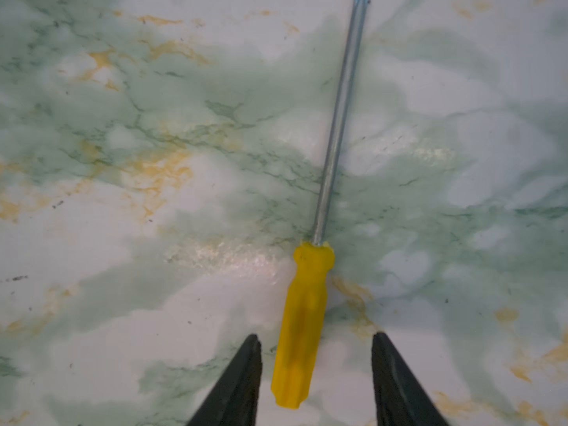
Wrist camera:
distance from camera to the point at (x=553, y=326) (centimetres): 11.4
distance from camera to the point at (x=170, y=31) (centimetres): 11.0
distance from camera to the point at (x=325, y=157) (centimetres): 11.2
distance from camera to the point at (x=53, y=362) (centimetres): 15.6
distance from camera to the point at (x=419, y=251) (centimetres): 11.5
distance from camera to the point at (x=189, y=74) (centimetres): 11.3
